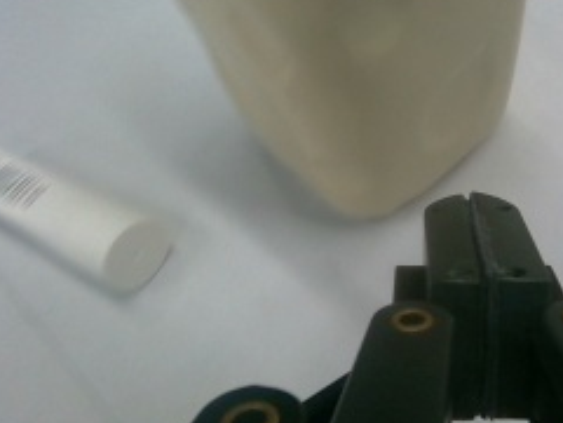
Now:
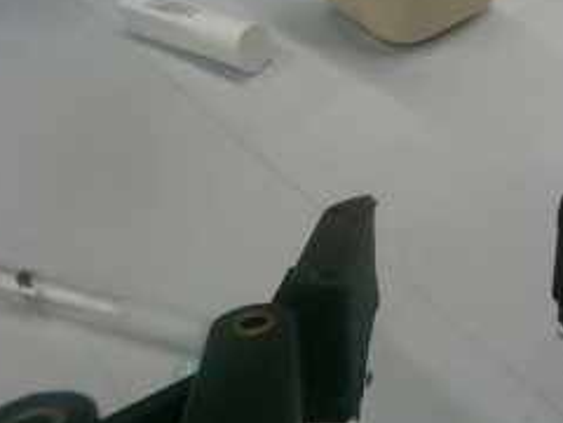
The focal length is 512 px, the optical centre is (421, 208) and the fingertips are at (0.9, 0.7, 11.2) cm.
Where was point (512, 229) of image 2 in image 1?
out of view
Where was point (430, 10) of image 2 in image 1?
[408, 173]
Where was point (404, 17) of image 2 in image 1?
[370, 193]
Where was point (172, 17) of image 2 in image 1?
[0, 206]
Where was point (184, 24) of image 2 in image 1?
[18, 221]
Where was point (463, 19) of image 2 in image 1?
[462, 158]
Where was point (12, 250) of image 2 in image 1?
out of view
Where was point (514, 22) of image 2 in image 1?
[535, 141]
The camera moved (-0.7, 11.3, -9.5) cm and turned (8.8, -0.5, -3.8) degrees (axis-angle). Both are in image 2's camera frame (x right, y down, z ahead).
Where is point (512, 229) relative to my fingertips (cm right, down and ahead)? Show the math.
In image 1: out of view, so can't triangulate
Depth: about 19.8 cm
Right of the camera = (x - centre x) * depth / focal length = (512 - 421) * 19.8 / 512 = 3.5 cm
Down from the camera = (y - centre y) * depth / focal length = (229 - 208) * 19.8 / 512 = 0.8 cm
Offset = (right, down, depth) - fingertips = (3.5, 0.8, 19.8) - (0.9, 0.7, 11.2) = (2.6, 0.1, 8.6) cm
Would the fingertips close on that exact spot? no
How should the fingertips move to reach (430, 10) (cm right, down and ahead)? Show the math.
In image 1: (408, 173)
Lens distortion: small
With the camera's turn undone = (408, 173) rotated by (-8.8, 0.5, 3.8) degrees = (412, 251)
Disparity in y = 251 - 10 = 241 px
Pixels from centre = 251 - 208 = 43 px
Depth = (focal length * move down - pixels from centre * move ahead) / disparity = (512 * 11.3 - 43 * (-9.5)) / 241 = (5785.6 - (-408.5)) / 241 = 6194.1 / 241 = 25.7 cm
Right of the camera = (x - centre x) * depth / focal length = (430 - 421) * 25.7 / 512 = 0.5 cm
Down from the camera = (y - centre y) * depth / focal length = (10 - 208) * 25.7 / 512 = -9.9 cm
Offset = (right, down, depth) - fingertips = (0.5, -9.9, 25.7) - (0.9, 0.7, 11.2) = (-0.4, -10.6, 14.5) cm
Would the fingertips close on that exact spot? no
